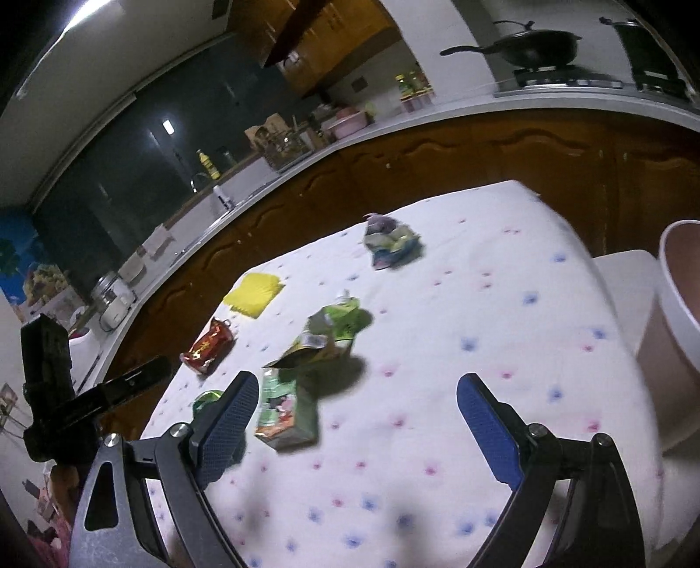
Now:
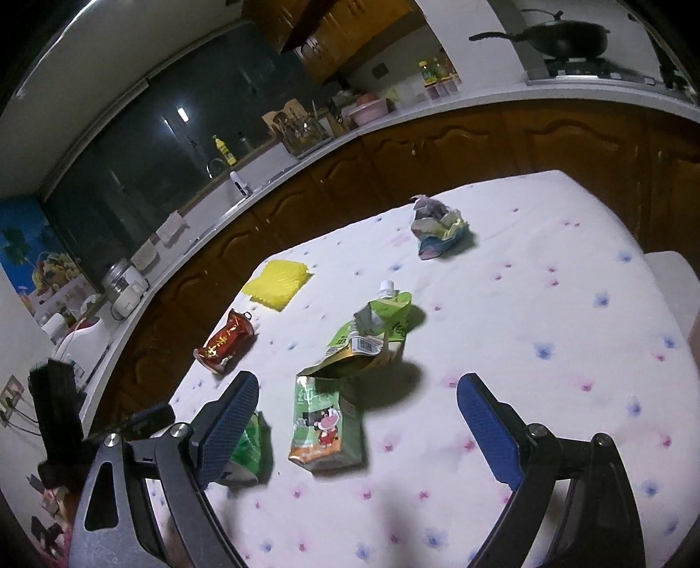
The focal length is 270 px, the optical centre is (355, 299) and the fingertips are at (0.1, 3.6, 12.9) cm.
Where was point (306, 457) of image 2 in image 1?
[269, 433]
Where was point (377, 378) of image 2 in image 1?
[329, 370]
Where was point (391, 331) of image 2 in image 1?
[341, 331]
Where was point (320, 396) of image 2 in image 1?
[281, 385]
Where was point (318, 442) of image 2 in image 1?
[278, 421]
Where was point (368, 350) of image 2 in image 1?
[314, 344]
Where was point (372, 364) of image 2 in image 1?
[318, 356]
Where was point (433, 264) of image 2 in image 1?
[384, 274]
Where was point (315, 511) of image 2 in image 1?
[277, 482]
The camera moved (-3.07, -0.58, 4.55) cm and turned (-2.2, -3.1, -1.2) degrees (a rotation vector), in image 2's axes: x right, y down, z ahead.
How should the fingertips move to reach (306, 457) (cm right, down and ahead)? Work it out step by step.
Same point in image 1: (269, 433)
Lens distortion: noticeable, but triangulation still works here
Without the rotation = (269, 433) rotated by (2.2, 3.1, 1.2) degrees = (284, 417)
Parallax in y = 417 - 457 = -40 px
Pixels from centre = 417 - 299 = 118 px
Depth = (focal length · move down - pixels from centre · move ahead) / parallax = (270 · (-0.58) - 118 · 4.55) / (-40) = (-156.6 - 536.9) / (-40) = -693.5 / (-40) = 17.3 cm
Right of the camera ≈ -3.6 cm
Down from the camera ≈ 11.6 cm
From the fingertips = (right, down, depth) - fingertips = (-3.6, 11.6, 17.3) - (0.1, 3.6, 12.9) = (-3.7, 8.0, 4.4) cm
Between the fingers? no
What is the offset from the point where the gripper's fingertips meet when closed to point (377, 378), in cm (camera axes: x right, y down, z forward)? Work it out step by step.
Same point in image 1: (329, 370)
Lens distortion: small
Without the rotation = (329, 370) rotated by (2.2, 3.1, 1.2) degrees = (343, 358)
Parallax in x = 343 - 377 = -34 px
Pixels from centre = 343 - 355 = -12 px
Depth = (focal length · move right - pixels from centre · move ahead) / parallax = (270 · (-3.07) - (-12) · 4.55) / (-34) = (-828.9 - (-54.6)) / (-34) = -774.3 / (-34) = 22.8 cm
Right of the camera = (x - centre x) · depth / focal length = (377 - 355) · 22.8 / 270 = 1.9 cm
Down from the camera = (y - centre y) · depth / focal length = (378 - 299) · 22.8 / 270 = 6.7 cm
From the fingertips = (right, down, depth) - fingertips = (1.9, 6.7, 22.8) - (0.1, 3.6, 12.9) = (1.8, 3.1, 9.9) cm
Between the fingers? no
